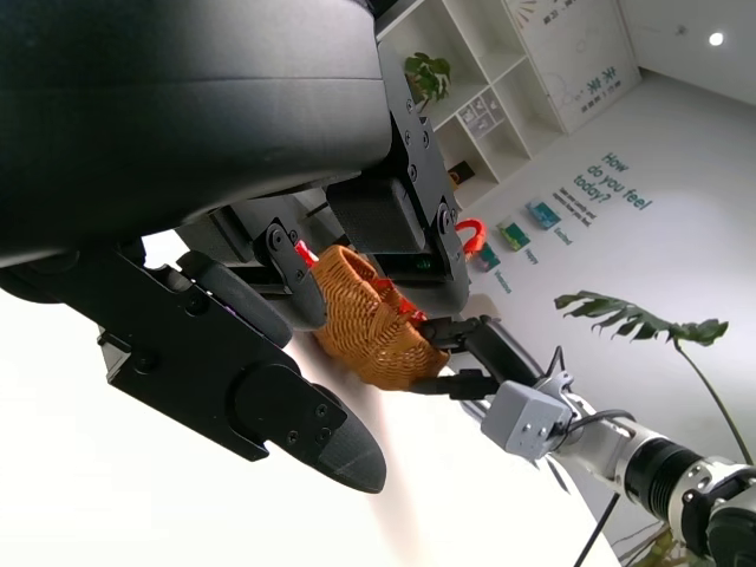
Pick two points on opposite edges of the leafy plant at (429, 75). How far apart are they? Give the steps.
Physical size ≈ 37.6 cm
Opposite edges: (421, 52), (438, 100)
Size in the image = √((438 − 421)² + (100 − 52)²) = 51 px
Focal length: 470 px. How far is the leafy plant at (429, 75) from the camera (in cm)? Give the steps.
Distance from the camera = focal length × physical size ÷ size in the image = 470 × 37.6 ÷ 51 = 346.5 cm
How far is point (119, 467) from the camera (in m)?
0.239
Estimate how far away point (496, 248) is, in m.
3.667
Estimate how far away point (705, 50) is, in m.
2.994
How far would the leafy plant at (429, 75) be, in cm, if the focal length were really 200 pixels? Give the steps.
Distance from the camera = focal length × physical size ÷ size in the image = 200 × 37.6 ÷ 51 = 147.5 cm
